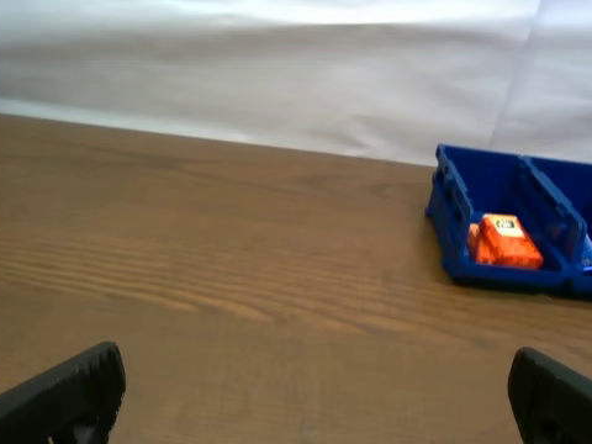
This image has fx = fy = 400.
Q: Is the surface at [176, 241] nearer to the point the photo was taken from than the surface at [244, 90]? (yes/no)
A: Yes
Q: I'm trying to figure out if the surface at [74, 157] or the surface at [189, 320] is closer to the camera. Which?
A: The surface at [189, 320]
Q: I need to know: is the surface at [154, 397] nearer the camera than the surface at [274, 37] is? (yes/no)
A: Yes
Q: What's the camera's distance to the surface at [376, 253]? Spell it out.
A: Forty-one centimetres
Q: I need the actual distance from the surface at [189, 320] to the surface at [244, 90], not the on-screen one. Spell it out.
A: Thirty-seven centimetres
